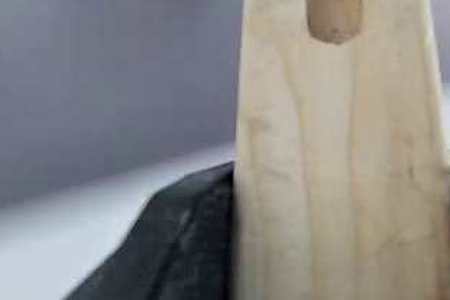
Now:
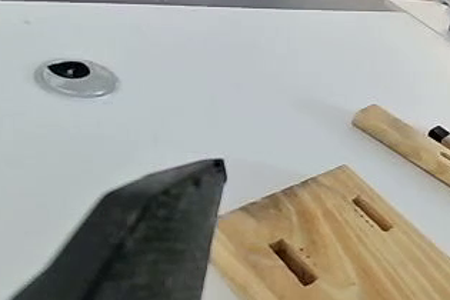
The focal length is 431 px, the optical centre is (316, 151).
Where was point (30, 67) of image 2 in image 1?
hidden
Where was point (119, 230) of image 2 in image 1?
on the gripper
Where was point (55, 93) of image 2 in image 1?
hidden
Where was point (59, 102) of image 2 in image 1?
hidden
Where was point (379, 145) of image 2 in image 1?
out of view
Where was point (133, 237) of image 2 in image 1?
on the gripper
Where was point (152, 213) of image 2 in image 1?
on the gripper
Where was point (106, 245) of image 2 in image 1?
on the gripper
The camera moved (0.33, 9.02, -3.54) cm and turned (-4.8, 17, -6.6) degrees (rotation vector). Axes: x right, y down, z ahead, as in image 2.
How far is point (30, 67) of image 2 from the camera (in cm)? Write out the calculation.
Match in image 1: hidden, so can't triangulate
Depth ≈ 37.6 cm
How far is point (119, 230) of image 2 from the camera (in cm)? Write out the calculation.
Match in image 1: it moves with the camera, so can't triangulate
Depth ≈ 6.2 cm
